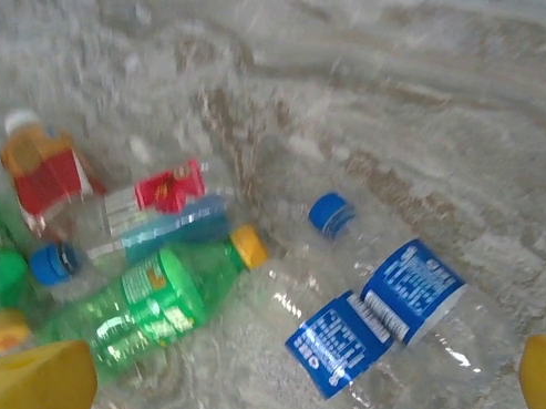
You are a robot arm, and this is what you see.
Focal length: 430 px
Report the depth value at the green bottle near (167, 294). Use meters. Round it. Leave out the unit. 0.27
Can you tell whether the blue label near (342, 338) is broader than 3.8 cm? Yes
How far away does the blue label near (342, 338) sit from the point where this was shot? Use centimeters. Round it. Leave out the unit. 25
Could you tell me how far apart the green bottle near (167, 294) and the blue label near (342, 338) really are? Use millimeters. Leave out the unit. 114
